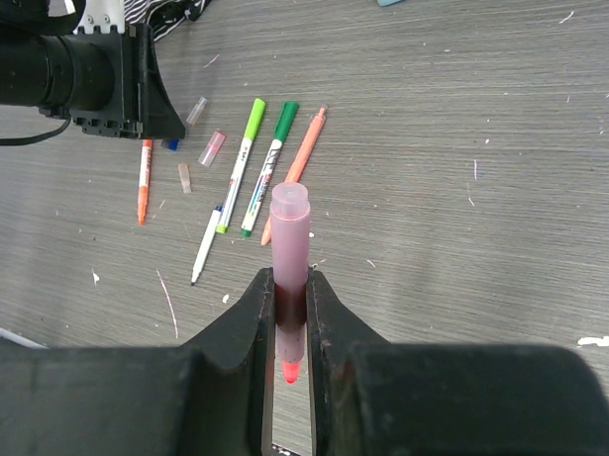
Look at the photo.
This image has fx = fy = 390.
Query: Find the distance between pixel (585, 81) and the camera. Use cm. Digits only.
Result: 29.6
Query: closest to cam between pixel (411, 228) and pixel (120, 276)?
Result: pixel (411, 228)
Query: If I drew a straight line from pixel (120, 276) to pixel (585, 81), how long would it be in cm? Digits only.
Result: 48.3
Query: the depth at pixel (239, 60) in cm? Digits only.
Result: 42.8
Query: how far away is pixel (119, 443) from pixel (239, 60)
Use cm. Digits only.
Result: 45.1
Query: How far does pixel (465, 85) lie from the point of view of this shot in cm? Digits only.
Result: 33.0
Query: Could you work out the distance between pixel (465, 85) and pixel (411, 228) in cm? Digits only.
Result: 12.9
